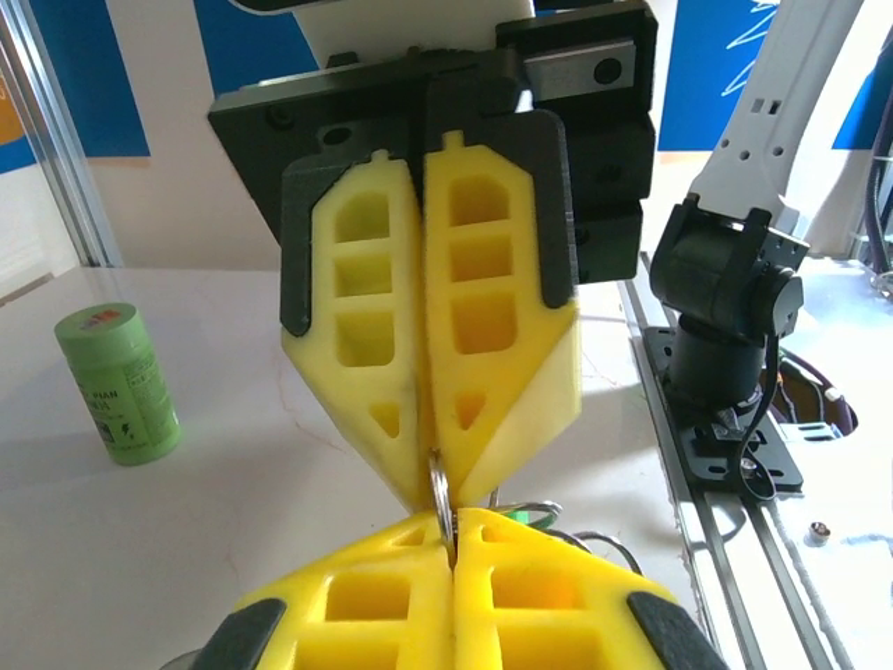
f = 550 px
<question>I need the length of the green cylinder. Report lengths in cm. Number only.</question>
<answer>11.3</answer>
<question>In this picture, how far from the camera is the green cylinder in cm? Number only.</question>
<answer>34.3</answer>
